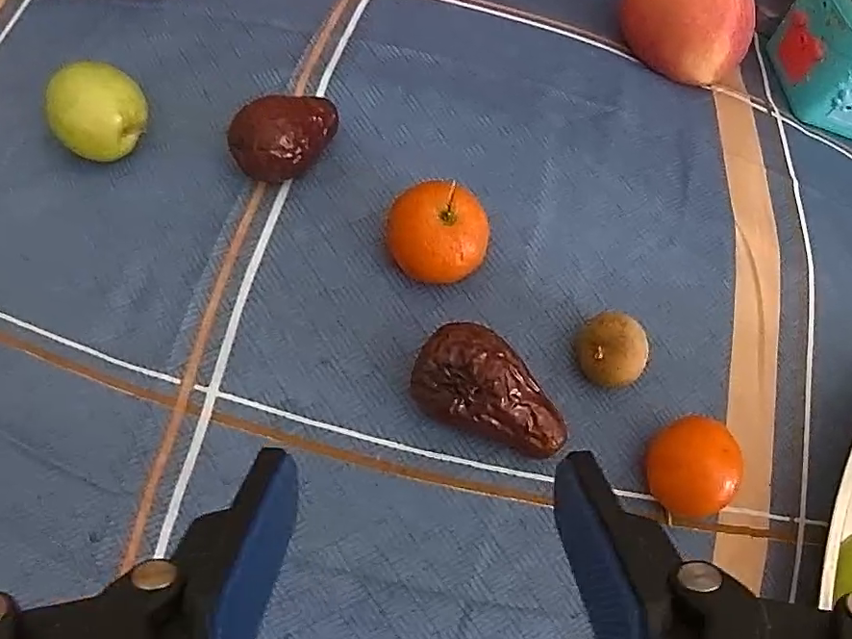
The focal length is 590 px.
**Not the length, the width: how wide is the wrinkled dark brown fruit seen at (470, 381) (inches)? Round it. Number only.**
1

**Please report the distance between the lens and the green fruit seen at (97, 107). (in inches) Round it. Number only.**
8

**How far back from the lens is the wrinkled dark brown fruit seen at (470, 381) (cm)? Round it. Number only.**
18

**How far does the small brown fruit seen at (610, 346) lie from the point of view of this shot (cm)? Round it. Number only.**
20

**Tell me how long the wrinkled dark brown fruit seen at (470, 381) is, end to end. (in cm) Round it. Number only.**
5

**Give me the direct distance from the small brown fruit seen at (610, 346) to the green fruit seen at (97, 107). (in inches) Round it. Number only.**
8

